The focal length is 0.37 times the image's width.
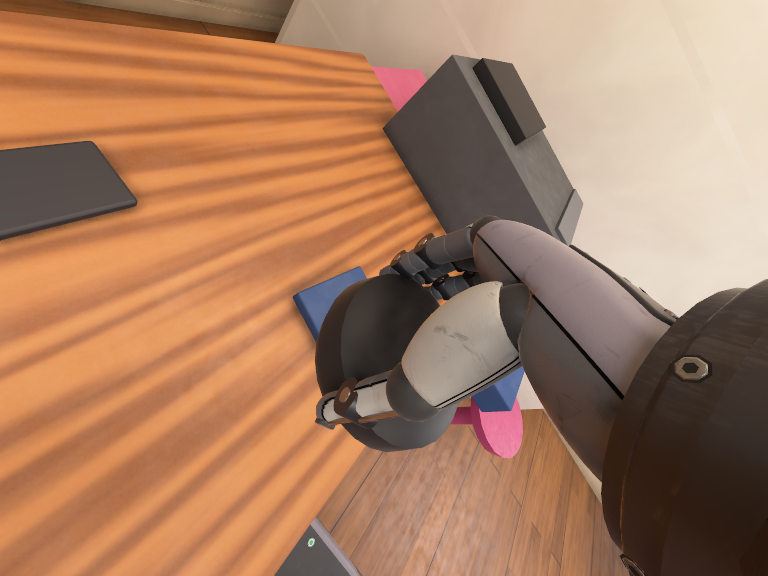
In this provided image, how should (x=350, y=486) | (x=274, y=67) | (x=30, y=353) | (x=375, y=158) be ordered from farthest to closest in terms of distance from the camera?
1. (x=350, y=486)
2. (x=375, y=158)
3. (x=274, y=67)
4. (x=30, y=353)

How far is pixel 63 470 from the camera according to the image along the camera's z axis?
0.293 m

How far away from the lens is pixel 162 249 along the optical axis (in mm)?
405

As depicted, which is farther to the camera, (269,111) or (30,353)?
(269,111)

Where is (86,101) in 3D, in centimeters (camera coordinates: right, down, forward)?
(-38.8, -24.4, 40.2)

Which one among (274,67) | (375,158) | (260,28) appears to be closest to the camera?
(274,67)

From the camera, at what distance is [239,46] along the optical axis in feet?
1.973

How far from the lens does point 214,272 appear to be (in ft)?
1.437

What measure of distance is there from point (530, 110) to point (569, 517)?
271.1 centimetres

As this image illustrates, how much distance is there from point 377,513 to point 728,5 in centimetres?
193.6

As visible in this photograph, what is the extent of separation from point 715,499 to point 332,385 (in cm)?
11.5

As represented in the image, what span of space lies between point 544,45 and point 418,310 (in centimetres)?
123.5

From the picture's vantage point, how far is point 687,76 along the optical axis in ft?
2.786

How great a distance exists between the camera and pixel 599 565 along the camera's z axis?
2280 millimetres

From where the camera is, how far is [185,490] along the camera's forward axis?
1.130ft

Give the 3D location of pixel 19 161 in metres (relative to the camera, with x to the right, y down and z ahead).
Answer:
(-0.391, -0.136, 0.330)

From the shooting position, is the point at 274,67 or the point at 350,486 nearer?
the point at 274,67

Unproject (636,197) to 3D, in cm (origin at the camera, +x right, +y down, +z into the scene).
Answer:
(84.4, -30.3, 102.9)

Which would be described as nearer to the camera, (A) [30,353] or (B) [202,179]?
(A) [30,353]

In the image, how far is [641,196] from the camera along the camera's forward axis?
1.021 meters

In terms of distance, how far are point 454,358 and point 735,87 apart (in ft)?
4.239

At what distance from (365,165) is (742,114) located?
102.7 centimetres

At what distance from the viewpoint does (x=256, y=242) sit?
19.46 inches
